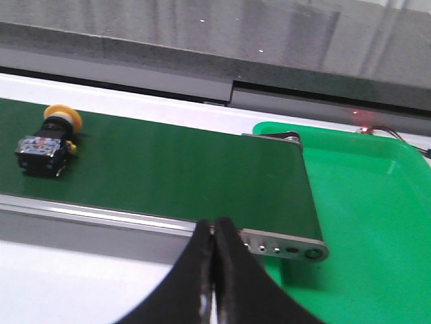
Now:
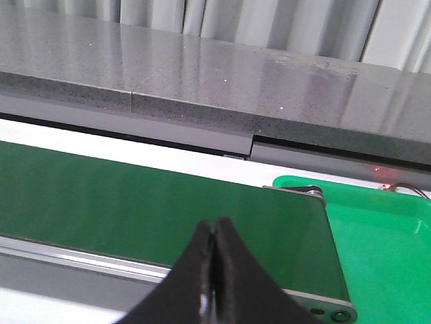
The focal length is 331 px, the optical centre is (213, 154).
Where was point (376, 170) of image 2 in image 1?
[354, 113]
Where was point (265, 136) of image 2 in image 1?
[245, 81]
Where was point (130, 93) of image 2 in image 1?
[101, 37]
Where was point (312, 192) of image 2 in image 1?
[290, 138]
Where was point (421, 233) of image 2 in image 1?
[394, 173]
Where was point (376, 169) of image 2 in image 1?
[355, 112]
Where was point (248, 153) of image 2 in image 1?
[228, 99]
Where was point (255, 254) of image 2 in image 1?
[235, 201]
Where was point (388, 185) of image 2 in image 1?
[365, 128]
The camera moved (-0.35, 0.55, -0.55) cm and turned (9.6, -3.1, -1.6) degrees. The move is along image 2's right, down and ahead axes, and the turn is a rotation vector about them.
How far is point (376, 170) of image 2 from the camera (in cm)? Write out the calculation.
Same point in image 1: (354, 113)
Lens distortion: small
Without the rotation = (354, 113) rotated by (-9.6, 3.1, 1.6) degrees = (375, 173)
Shift in y = 173 - 170 = 3 px, too small to triangulate
Depth by eye: about 59.9 cm
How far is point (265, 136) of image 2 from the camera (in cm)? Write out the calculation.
Same point in image 1: (245, 81)
Lens distortion: small
Without the rotation = (245, 81) rotated by (-9.6, 3.1, 1.6) degrees = (264, 138)
Shift in y = 138 - 136 = 2 px, too small to triangulate
Depth by eye: about 58.3 cm
